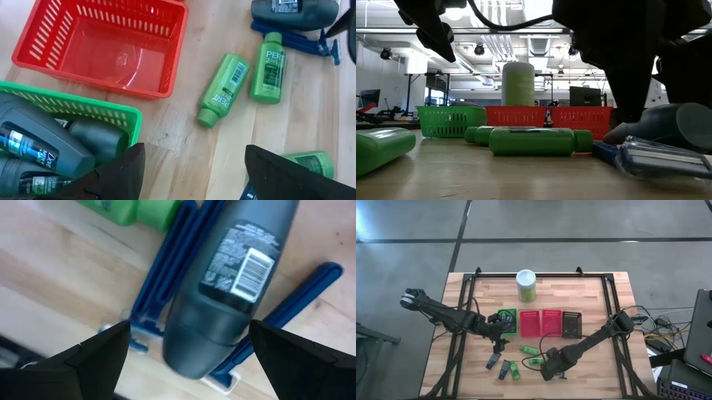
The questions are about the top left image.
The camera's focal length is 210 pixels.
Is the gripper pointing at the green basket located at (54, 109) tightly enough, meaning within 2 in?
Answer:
No
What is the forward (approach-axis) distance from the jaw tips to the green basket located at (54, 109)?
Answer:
105 mm forward.
